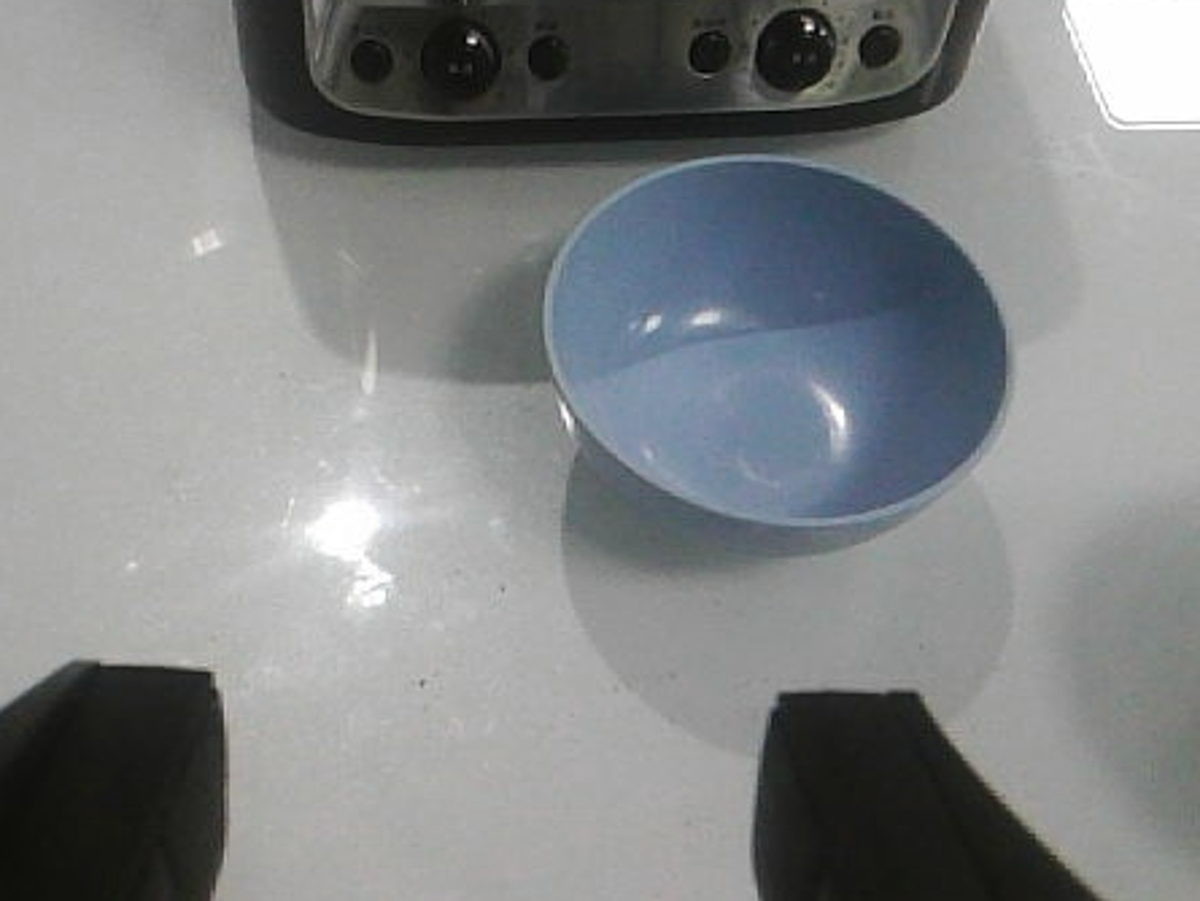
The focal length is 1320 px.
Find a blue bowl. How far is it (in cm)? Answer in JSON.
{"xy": [775, 349], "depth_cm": 43.8}
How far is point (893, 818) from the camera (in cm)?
9.5
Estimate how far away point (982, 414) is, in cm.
36.9
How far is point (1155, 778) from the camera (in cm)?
37.0
